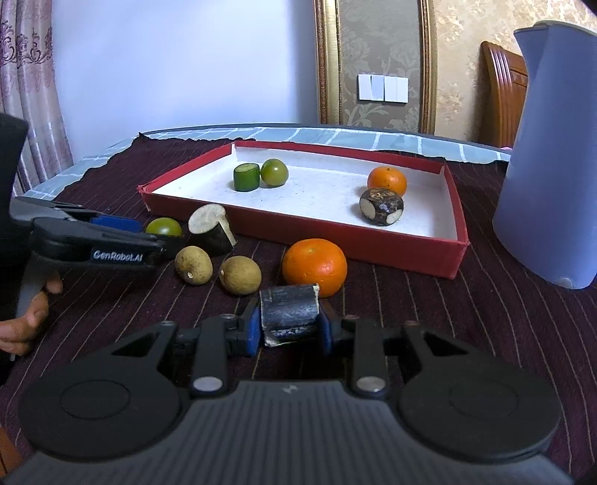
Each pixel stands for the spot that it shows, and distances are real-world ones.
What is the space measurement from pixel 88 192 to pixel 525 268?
2.066ft

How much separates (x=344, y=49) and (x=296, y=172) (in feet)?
2.147

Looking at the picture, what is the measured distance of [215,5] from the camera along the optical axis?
739mm

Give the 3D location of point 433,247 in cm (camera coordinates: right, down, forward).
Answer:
(9.9, 0.7, 17.4)

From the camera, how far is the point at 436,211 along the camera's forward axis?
26.6cm

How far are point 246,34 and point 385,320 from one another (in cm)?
104.0

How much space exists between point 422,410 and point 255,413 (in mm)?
35

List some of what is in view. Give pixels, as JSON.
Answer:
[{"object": "tall lavender plastic jug", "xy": [552, 157]}]

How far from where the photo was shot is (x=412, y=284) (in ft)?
0.608

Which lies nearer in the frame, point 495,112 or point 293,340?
point 293,340

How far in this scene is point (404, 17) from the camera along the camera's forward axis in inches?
25.41

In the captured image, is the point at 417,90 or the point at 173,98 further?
the point at 173,98

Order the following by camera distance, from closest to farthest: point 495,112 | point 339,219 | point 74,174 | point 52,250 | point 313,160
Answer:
1. point 52,250
2. point 339,219
3. point 313,160
4. point 74,174
5. point 495,112

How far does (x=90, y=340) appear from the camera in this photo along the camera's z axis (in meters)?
0.146

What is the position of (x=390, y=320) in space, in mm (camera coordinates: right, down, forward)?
(63, 52, 161)

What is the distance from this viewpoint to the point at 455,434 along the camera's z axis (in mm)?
36

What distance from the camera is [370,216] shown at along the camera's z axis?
0.247 metres

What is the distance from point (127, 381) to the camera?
0.167 ft
